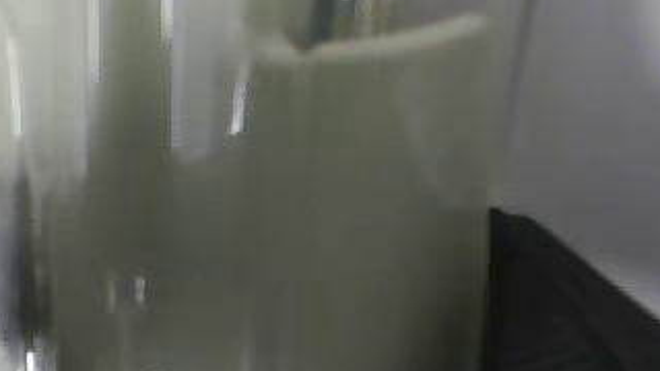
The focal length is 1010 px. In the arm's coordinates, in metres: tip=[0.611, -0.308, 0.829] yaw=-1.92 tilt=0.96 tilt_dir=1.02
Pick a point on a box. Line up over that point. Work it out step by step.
Box: at (182, 139)
Spot straight below the gripper: (217, 289)
Gap right in the picture ≈ 0.016 m, ignoring height (the point only appears left of the landing spot because of the viewpoint)
Gap up in the picture ≈ 0.026 m
Picture right, in the arm's axes = (cos(yaw), sin(yaw)) = (cos(-1.92), sin(-1.92)) = (-0.342, -0.940)
Picture up, in the arm's axes = (-sin(yaw), cos(yaw)) = (0.940, -0.342)
Move = gap right · picture right + gap up · picture up = 0.016 · (-0.342, -0.940) + 0.026 · (0.940, -0.342) = (0.019, -0.024) m
New position = tip + move = (0.611, -0.308) + (0.019, -0.024) = (0.630, -0.332) m
Distance to move = √(0.019² + (-0.024)²) = 0.031 m
Lined up before moving (within 0.02 m)? 0.031 ≥ 0.02, so no
